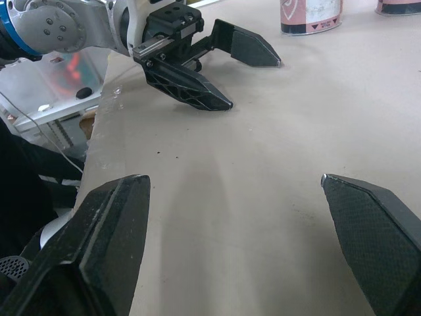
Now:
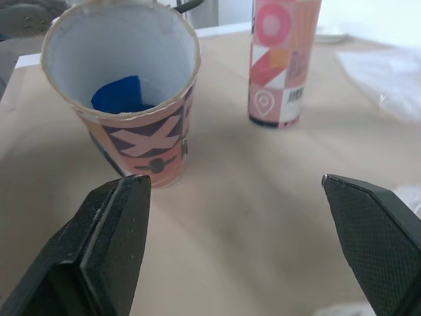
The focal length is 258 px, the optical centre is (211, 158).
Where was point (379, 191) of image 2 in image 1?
on the gripper
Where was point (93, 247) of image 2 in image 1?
on the gripper
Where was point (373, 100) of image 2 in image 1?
out of view
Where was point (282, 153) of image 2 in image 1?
out of view
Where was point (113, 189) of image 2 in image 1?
on the gripper
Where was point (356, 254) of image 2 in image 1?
on the gripper
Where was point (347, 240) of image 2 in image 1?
on the gripper
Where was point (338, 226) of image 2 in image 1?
on the gripper
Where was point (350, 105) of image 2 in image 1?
out of view
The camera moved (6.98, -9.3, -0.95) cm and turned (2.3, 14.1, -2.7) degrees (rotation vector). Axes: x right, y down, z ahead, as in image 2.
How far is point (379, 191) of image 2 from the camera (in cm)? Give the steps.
Same point in image 1: it moves with the camera, so can't triangulate
Depth ≈ 7.5 cm
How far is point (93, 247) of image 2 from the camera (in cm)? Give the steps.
Same point in image 1: it moves with the camera, so can't triangulate
Depth ≈ 5.6 cm
